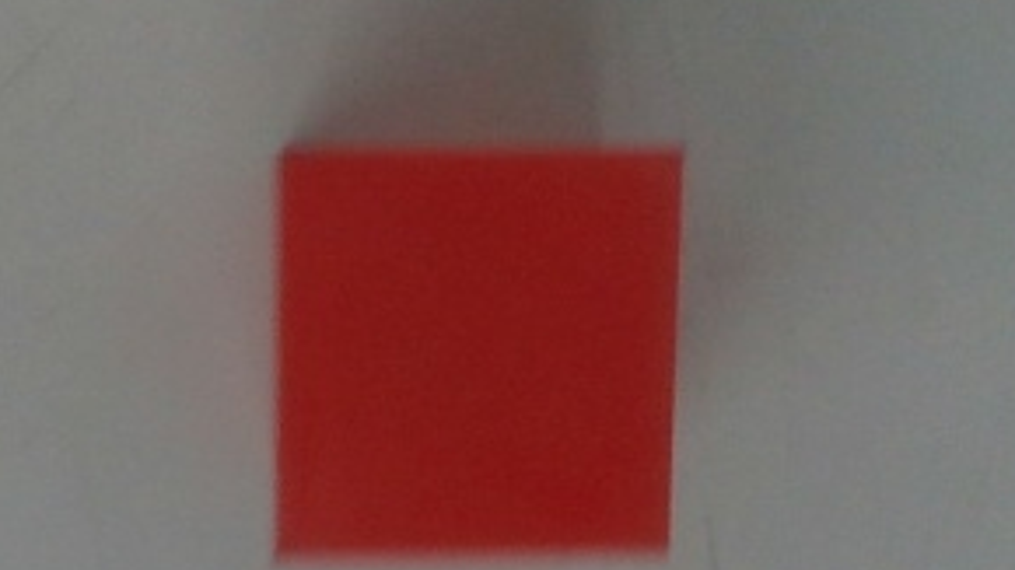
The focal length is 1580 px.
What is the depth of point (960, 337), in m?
0.238
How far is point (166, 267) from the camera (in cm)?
23.3
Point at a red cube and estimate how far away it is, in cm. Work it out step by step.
Pixel: (477, 264)
Edge pixels: (475, 549), (480, 150)
Apparent size = √((480 - 475)² + (549 - 150)²) = 399 px
True size ≈ 4.9 cm
Depth = focal length × true size / apparent size = 1580 × 4.9 / 399 = 19.4 cm
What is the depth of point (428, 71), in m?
0.230
